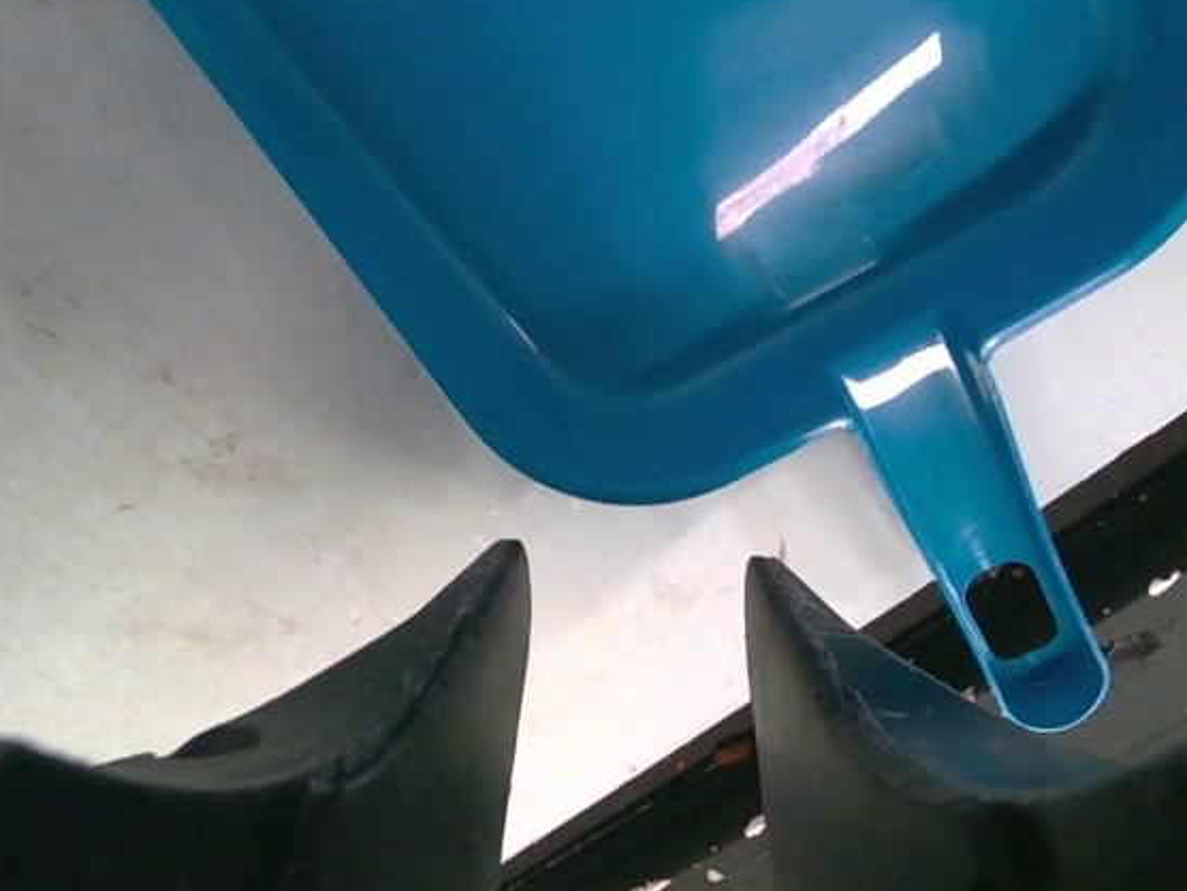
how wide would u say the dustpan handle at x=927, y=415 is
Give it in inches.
About 0.7 in.
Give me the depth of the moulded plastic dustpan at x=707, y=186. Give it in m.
Roughly 0.138 m.
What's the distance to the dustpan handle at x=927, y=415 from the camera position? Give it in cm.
Depth: 13.7 cm.
